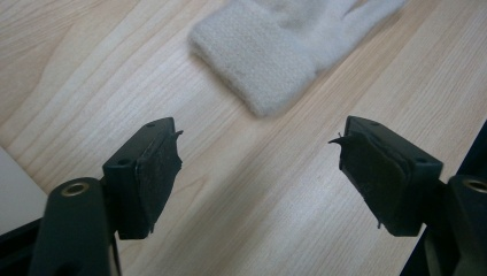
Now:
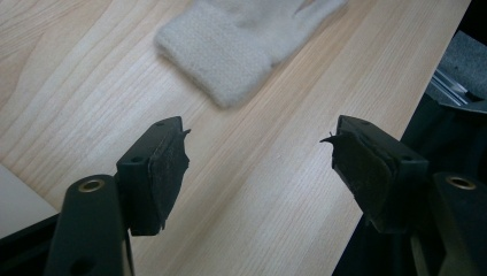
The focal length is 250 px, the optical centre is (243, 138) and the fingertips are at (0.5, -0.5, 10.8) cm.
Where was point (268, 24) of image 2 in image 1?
[314, 26]
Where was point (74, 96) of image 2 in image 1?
[98, 92]
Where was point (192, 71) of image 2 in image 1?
[227, 74]
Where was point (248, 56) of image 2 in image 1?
[291, 61]
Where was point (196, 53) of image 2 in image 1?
[234, 54]
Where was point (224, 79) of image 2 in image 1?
[263, 85]
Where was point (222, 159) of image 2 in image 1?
[254, 174]
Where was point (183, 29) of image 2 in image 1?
[221, 26]
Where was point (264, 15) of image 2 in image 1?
[311, 15]
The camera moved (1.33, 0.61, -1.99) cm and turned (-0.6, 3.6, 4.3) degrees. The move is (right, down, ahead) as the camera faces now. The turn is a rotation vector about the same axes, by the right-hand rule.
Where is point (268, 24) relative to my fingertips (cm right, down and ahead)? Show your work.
In image 1: (314, 26)
Lens distortion: small
Without the rotation = (314, 26) rotated by (0.6, -3.6, -4.3) degrees = (289, 20)
Disparity in x = 289 - 268 = 21 px
Pixels from centre = 289 - 243 = 46 px
Depth = (focal length · move right - pixels from centre · move ahead) / disparity = (250 · 1.33 - 46 · (-1.99)) / 21 = (332.5 - (-91.54)) / 21 = 424.04 / 21 = 20.2 cm
Right of the camera = (x - centre x) · depth / focal length = (268 - 243) · 20.2 / 250 = 2.0 cm
Down from the camera = (y - centre y) · depth / focal length = (24 - 138) · 20.2 / 250 = -9.2 cm
From the fingertips = (right, down, depth) - fingertips = (2.0, -9.2, 20.2) - (0.5, -0.5, 10.8) = (1.5, -8.7, 9.4) cm
Between the fingers? no
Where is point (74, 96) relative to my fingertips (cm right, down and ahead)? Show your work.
In image 1: (98, 92)
Lens distortion: small
Without the rotation = (98, 92) rotated by (0.6, -3.6, -4.3) degrees = (73, 99)
Disparity in y = 99 - 96 = 3 px, too small to triangulate
Estimated depth ≈ 16.8 cm
Right of the camera ≈ -11.5 cm
Down from the camera ≈ -2.9 cm
From the fingertips = (right, down, depth) - fingertips = (-11.5, -2.9, 16.8) - (0.5, -0.5, 10.8) = (-12.0, -2.4, 6.0) cm
Between the fingers? no
